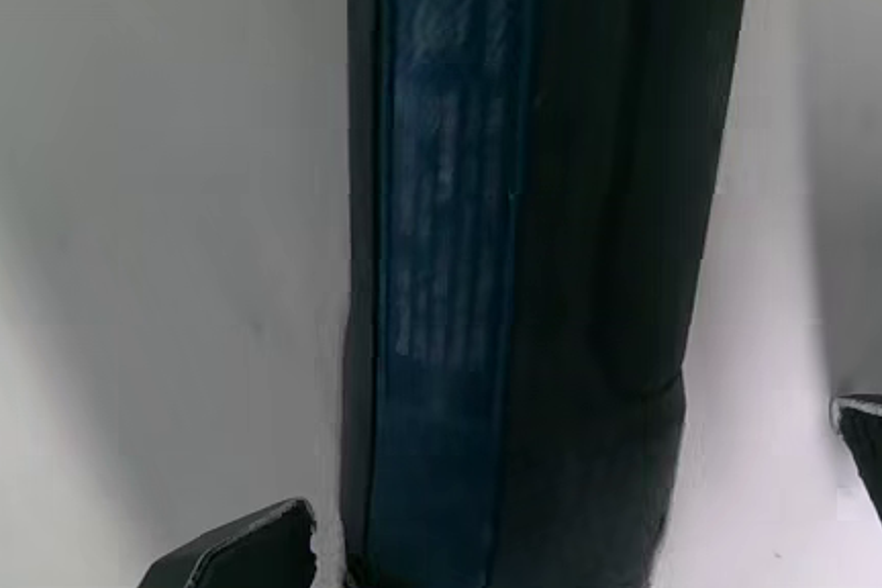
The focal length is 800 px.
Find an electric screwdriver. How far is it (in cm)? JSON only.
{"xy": [544, 74], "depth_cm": 6.5}
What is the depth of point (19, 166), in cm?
10.2
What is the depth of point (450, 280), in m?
0.07
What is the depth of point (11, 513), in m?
0.13
